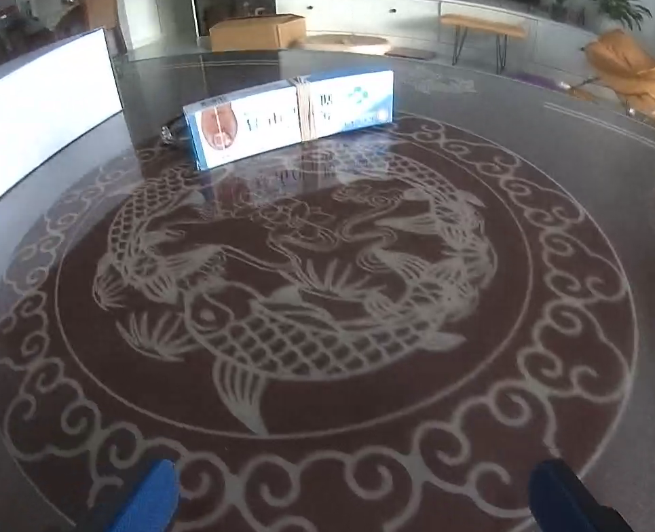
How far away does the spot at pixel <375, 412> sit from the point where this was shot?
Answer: Close to 13.2 centimetres.
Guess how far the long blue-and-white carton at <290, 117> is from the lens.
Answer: The long blue-and-white carton at <290, 117> sits about 26.3 centimetres away.
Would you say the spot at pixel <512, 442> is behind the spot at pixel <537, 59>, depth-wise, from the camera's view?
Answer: no
